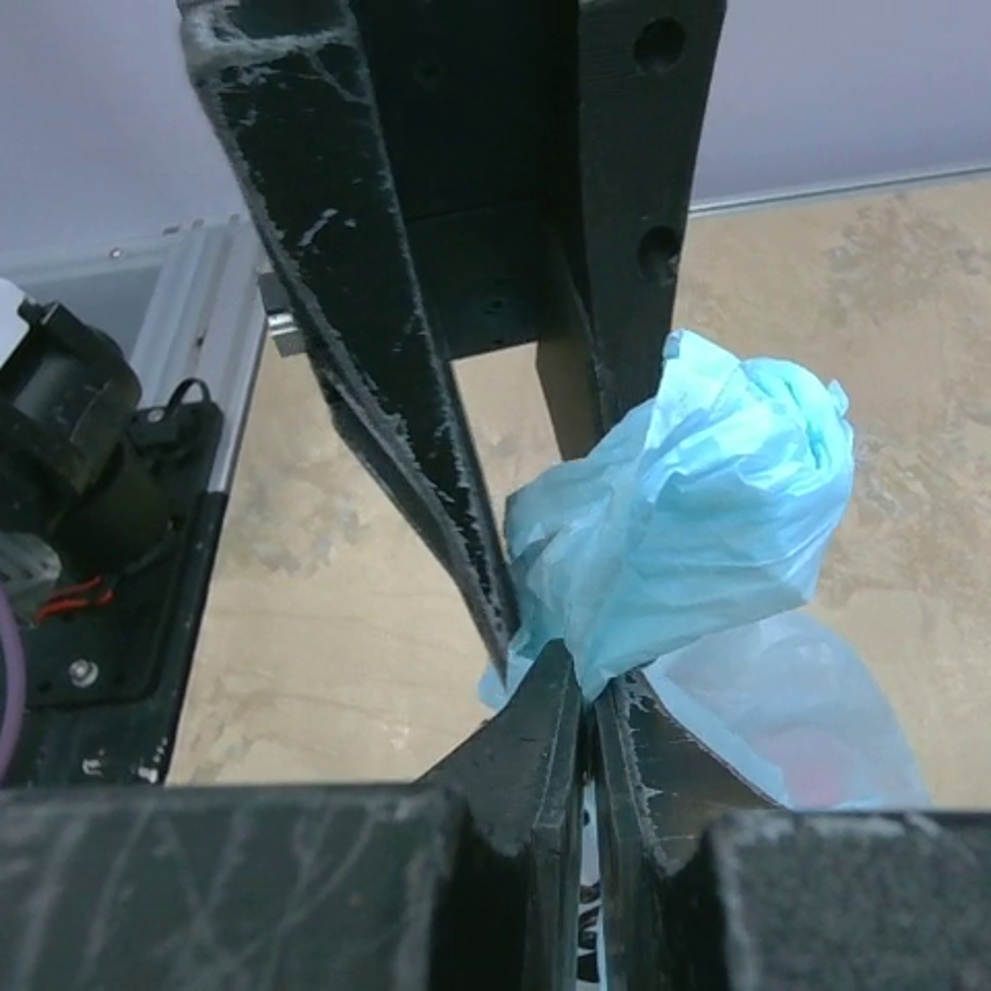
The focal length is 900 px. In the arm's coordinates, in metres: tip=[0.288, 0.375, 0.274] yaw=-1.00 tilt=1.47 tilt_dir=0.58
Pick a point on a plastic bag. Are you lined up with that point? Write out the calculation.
Plastic bag: pixel (667, 531)
Spot straight below the gripper: (591, 666)
Error right in the picture ≈ 0.015 m
Error up in the picture ≈ -0.012 m, after correcting for the viewing angle (in raw pixels, the point is above the landing spot)
Picture right, in the arm's axes = (cos(yaw), sin(yaw)) = (cos(-1.00), sin(-1.00)) = (0.540, -0.841)
Picture up, in the arm's axes = (-sin(yaw), cos(yaw)) = (0.841, 0.540)
Move = error right · picture right + error up · picture up = 0.015 · (0.540, -0.841) + (-0.012) · (0.841, 0.540) = (-0.002, -0.019) m
Goal = tip + move = (0.288, 0.375) + (-0.002, -0.019) = (0.286, 0.356) m
Distance to move = √((-0.002)² + (-0.019)²) = 0.019 m
Lined up (within 0.02 m)? 0.019 < 0.02, so yes
